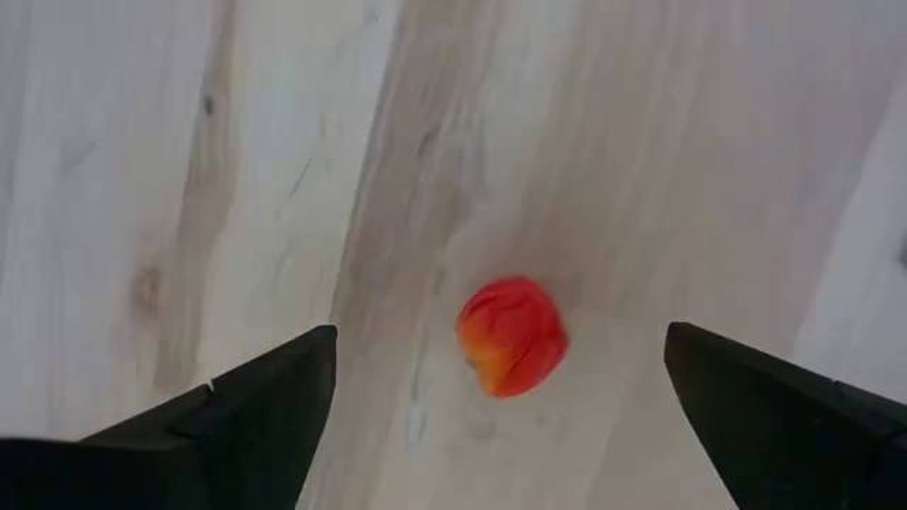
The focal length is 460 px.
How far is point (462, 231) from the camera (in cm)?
12.5
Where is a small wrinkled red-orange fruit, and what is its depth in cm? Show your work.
Pixel: (512, 333)
Opposite edges: (487, 285), (537, 385)
Span in pixels = √((537 − 487)² + (385 − 285)²) = 112 px
True span ≈ 2.8 cm
Depth = focal length × true span / span in pixels = 460 × 2.8 / 112 = 11.5 cm
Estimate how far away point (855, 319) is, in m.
0.130
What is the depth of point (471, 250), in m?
0.126
